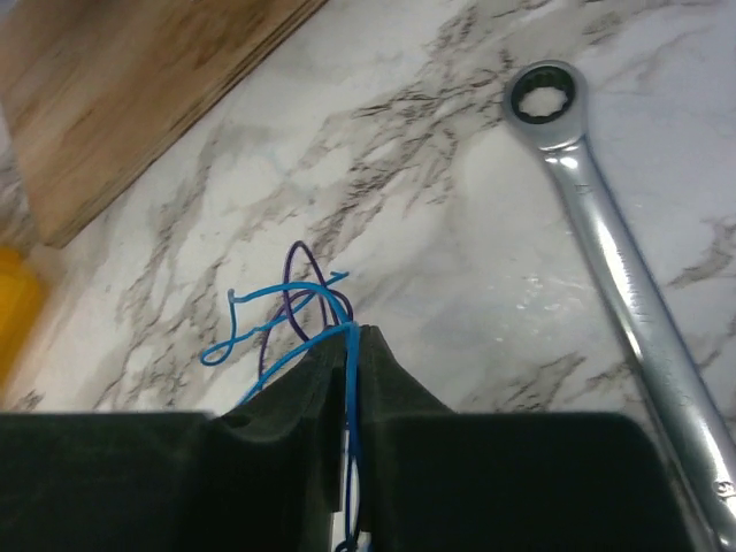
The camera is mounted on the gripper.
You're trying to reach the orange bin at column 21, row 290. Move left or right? That's left.
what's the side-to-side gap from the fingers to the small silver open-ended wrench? That's 111 mm to the right.
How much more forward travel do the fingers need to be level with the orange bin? 88 mm in the pointing direction.
